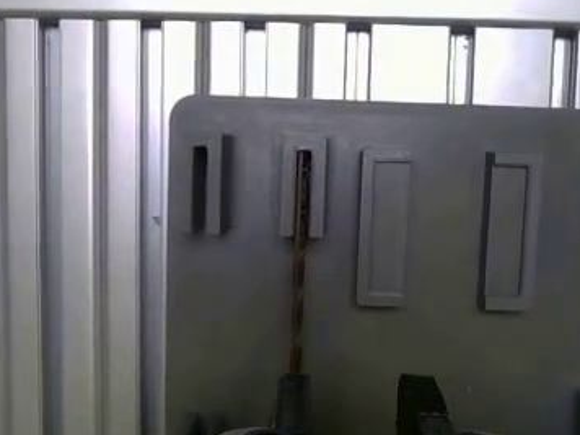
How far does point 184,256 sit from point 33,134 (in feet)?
0.253

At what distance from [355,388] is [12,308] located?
0.140 meters

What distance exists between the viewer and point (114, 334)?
0.847 feet

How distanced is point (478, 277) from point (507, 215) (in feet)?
0.086

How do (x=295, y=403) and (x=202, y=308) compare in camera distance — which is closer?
(x=295, y=403)

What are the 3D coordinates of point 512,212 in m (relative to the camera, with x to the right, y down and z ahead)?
(0.081, -0.002, 0.233)

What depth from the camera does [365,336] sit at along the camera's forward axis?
24.6cm

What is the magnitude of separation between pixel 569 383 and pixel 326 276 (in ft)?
0.338

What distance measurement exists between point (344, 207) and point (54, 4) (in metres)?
0.136

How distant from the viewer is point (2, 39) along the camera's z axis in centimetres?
25.2

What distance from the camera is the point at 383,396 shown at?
24.7cm

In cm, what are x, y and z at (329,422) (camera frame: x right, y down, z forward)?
(1.6, 8.0, 24.9)

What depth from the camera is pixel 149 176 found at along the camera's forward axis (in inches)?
9.96

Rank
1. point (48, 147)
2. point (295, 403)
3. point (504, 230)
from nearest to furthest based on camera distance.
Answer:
point (295, 403) < point (504, 230) < point (48, 147)

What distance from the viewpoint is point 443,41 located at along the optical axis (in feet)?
0.800

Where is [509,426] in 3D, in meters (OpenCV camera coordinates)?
(0.085, 0.081, 0.247)

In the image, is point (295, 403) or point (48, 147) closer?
point (295, 403)

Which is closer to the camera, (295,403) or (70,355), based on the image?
(295,403)

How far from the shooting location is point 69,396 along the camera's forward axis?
26.1 cm

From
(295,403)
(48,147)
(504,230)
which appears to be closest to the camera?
(295,403)

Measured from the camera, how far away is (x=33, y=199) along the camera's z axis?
0.255 metres

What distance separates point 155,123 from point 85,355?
97 millimetres

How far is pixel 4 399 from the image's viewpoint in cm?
26.2
